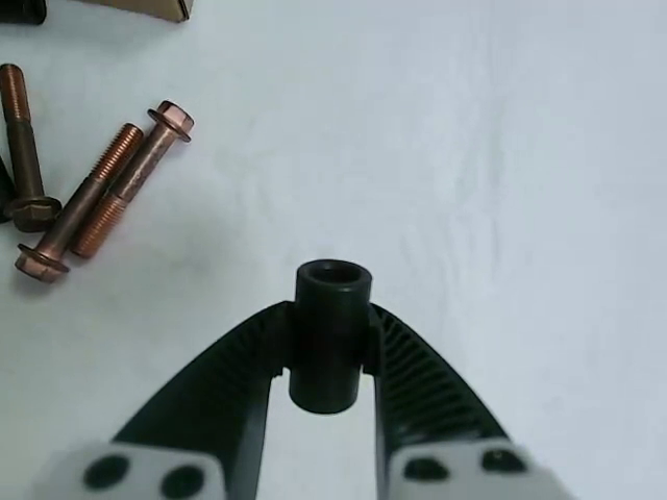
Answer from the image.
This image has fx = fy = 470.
Is there a black sleeve in this image? Answer yes or no.

yes

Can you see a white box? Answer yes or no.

no

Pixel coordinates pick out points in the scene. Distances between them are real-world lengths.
For the log: distance between the point at (589, 39) and the point at (448, 140)?

90 millimetres

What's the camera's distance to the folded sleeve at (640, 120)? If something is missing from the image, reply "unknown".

unknown

